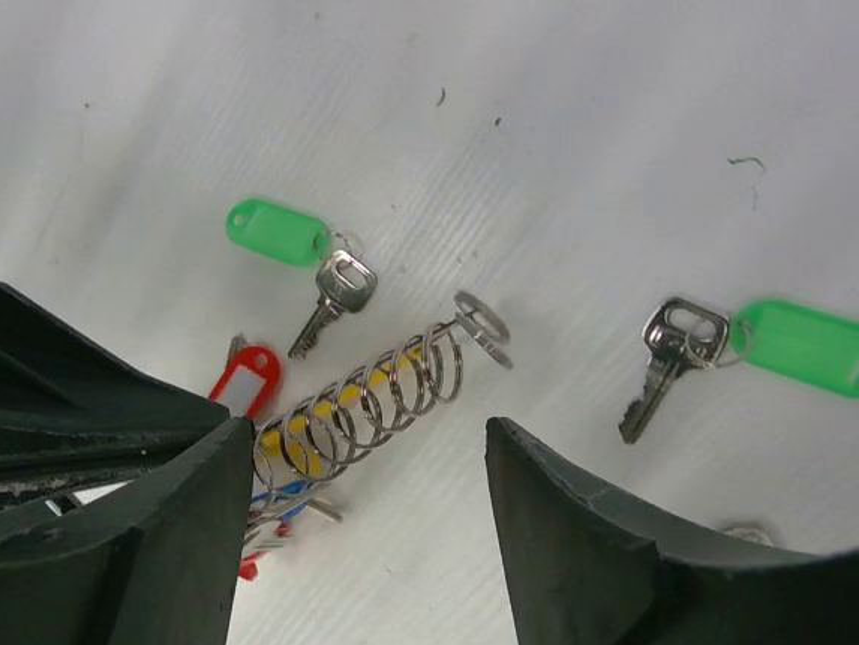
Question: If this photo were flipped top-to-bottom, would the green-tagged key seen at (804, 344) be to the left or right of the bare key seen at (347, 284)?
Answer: right

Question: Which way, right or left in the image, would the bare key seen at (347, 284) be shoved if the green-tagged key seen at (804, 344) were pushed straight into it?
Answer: left

